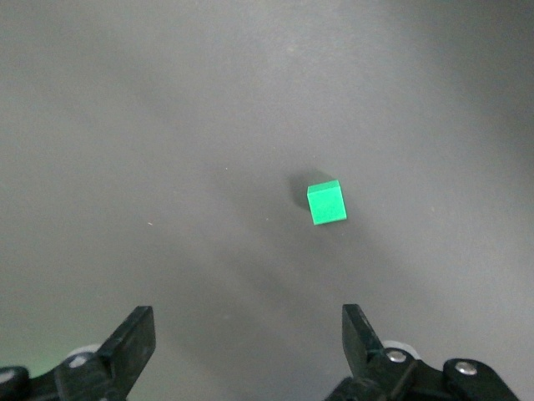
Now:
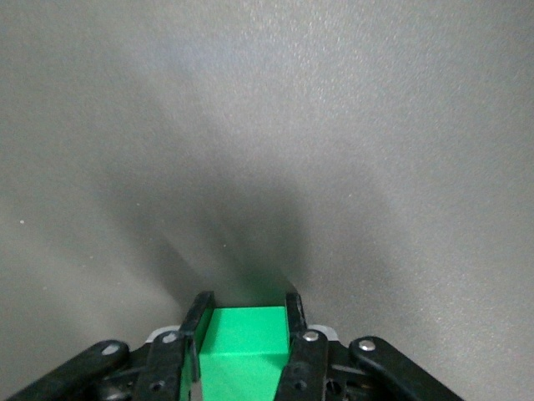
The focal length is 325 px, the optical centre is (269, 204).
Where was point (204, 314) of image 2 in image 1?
on the gripper
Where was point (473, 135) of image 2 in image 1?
[405, 81]
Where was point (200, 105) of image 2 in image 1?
[294, 99]
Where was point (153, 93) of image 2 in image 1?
[275, 100]
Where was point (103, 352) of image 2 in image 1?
on the gripper
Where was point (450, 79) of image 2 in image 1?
[390, 62]
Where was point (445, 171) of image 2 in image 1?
[398, 98]
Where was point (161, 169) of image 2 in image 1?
[283, 129]
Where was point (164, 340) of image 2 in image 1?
on the gripper
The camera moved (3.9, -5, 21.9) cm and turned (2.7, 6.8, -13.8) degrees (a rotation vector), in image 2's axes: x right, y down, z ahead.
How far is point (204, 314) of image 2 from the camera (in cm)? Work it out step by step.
Same point in image 1: it moves with the camera, so can't triangulate
Estimated depth ≈ 14.4 cm
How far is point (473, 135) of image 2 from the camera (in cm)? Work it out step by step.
Same point in image 1: (405, 81)
Lens distortion: small
With the camera's turn undone = (405, 81) rotated by (-2.7, -6.8, 13.8) degrees = (382, 132)
Shift in x = 382 - 473 = -91 px
Pixels from centre = 382 - 269 = 113 px
Depth = (focal length * move right - pixels from centre * move ahead) / shift = (325 * 3.9 - 113 * 21.9) / (-91) = (1267.5 - 2474.7) / (-91) = -1207.2 / (-91) = 13.3 cm
